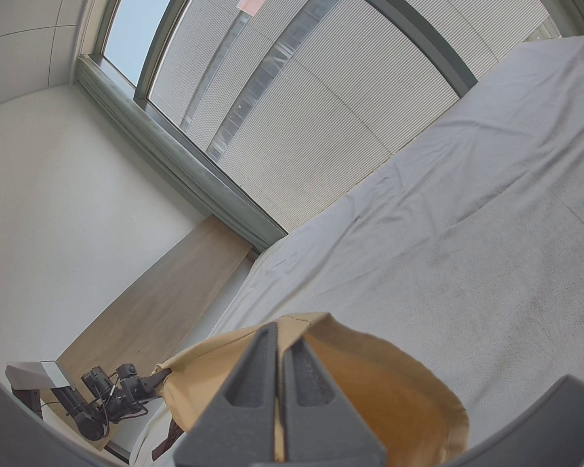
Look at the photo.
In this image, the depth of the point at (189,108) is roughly 47.6 inches.
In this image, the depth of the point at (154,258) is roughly 43.6 inches.
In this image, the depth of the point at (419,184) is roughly 21.1 inches.
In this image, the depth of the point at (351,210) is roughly 31.9 inches.
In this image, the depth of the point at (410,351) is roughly 9.9 inches.
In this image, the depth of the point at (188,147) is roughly 52.4 inches.
